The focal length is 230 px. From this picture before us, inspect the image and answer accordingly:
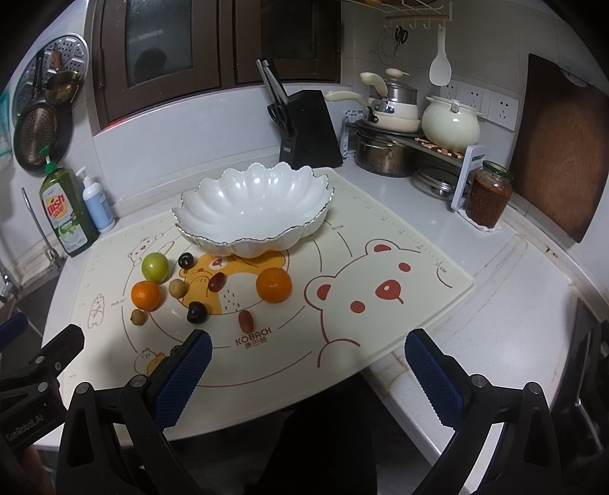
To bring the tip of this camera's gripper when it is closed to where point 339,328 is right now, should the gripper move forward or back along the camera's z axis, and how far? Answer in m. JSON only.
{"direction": "forward", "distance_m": 0.144}

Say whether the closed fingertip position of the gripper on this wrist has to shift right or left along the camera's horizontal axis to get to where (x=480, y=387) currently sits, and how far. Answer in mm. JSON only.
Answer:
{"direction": "right", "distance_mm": 59}

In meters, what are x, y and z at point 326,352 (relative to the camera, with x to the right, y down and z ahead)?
(0.021, 0.101, 0.250)

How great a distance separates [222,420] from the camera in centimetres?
18.8

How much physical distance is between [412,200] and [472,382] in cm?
53.3

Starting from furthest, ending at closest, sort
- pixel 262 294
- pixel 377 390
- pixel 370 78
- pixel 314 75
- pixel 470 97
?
1. pixel 314 75
2. pixel 470 97
3. pixel 370 78
4. pixel 262 294
5. pixel 377 390

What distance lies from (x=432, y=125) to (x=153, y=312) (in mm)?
689

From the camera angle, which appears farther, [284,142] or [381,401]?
[284,142]

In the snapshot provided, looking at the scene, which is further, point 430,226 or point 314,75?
point 314,75

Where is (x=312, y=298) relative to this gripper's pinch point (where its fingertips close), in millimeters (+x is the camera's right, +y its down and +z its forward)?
(5, 12, 179)

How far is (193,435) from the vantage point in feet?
0.564

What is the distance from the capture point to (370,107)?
520 millimetres

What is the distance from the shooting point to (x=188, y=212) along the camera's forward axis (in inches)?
15.39

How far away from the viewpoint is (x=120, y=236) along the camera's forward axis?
0.428 metres

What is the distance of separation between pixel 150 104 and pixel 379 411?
0.807 metres

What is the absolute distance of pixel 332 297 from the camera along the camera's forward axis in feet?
1.010

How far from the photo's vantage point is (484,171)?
1.272 feet

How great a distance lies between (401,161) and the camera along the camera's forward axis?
57.7 centimetres

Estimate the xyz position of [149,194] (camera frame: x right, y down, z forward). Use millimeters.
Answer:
(-430, -182, 512)

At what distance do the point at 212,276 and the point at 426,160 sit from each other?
653mm

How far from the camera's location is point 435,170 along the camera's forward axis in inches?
21.99

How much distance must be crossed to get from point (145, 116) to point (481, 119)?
2.900ft

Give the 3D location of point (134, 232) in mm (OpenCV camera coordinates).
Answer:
(-402, -70, 436)

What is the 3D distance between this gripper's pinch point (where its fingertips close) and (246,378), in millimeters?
148

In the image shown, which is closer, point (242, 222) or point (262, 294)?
point (262, 294)

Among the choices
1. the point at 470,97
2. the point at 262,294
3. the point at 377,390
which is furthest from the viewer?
the point at 470,97

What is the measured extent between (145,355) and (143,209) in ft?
1.482
